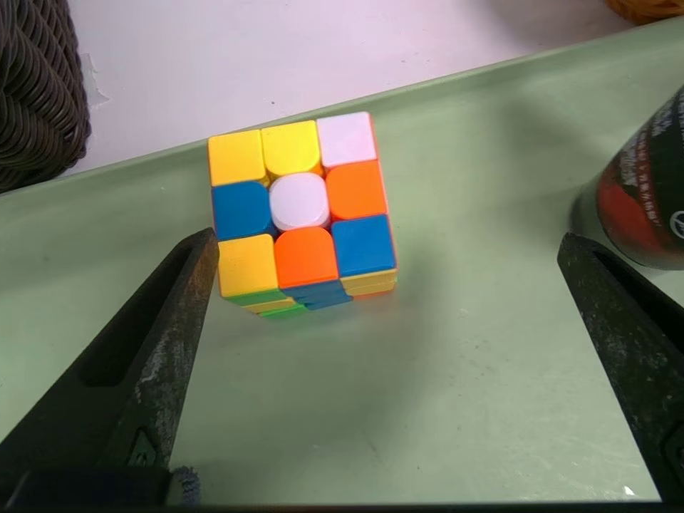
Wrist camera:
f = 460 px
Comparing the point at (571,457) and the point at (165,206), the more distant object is the point at (165,206).
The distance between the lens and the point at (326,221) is 14.8 cm.
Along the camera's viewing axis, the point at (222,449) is 18.4 cm out.
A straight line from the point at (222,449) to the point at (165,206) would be 10.9 cm long.
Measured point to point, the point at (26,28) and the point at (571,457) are 26.1 cm apart.
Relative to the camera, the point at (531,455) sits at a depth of 17.6 cm.
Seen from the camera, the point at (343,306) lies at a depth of 19.6 cm.
